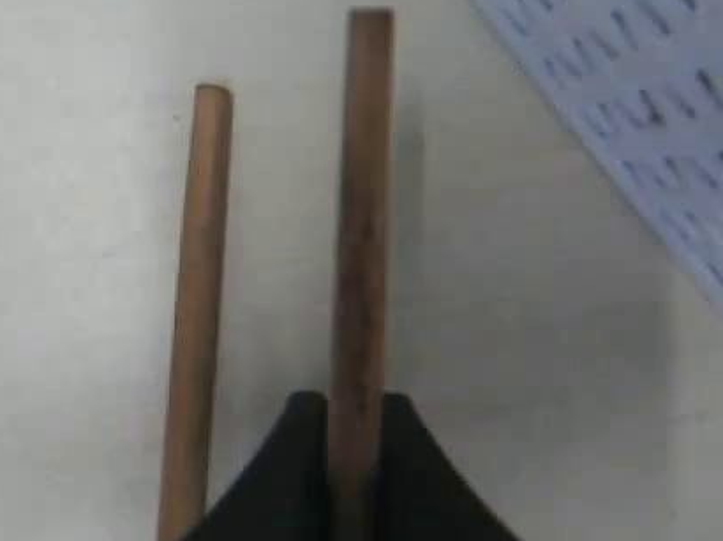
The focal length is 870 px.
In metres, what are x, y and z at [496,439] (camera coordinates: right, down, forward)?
(0.021, 0.026, 0.138)

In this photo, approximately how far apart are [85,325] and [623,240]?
8.4 cm

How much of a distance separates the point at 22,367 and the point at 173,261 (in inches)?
1.09

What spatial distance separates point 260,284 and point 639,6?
69 millimetres

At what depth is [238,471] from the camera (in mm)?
135

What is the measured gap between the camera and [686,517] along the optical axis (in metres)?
0.142

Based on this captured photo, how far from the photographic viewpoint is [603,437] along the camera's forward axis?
0.460ft

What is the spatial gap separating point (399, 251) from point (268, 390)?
0.029 metres

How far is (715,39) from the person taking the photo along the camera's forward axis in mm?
79

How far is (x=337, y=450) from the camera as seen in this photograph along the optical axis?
97mm

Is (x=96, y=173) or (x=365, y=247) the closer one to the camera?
(x=365, y=247)

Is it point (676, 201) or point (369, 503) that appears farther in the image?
point (676, 201)

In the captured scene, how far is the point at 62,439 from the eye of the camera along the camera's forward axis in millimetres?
132

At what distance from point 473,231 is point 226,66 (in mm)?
46

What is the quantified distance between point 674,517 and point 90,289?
3.85 inches

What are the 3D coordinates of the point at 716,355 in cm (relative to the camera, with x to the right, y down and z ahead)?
(5.6, 1.3, 14.1)

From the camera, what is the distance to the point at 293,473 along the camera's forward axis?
0.303 ft

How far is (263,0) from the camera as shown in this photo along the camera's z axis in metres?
0.130

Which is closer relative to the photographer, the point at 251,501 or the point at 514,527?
the point at 251,501

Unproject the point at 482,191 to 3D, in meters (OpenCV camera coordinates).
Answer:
(0.019, -0.012, 0.135)

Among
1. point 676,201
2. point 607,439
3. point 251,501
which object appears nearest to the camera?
point 251,501

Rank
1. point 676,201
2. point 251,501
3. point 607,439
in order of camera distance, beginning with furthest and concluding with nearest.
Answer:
point 607,439 → point 676,201 → point 251,501

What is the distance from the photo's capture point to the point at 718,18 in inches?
3.00
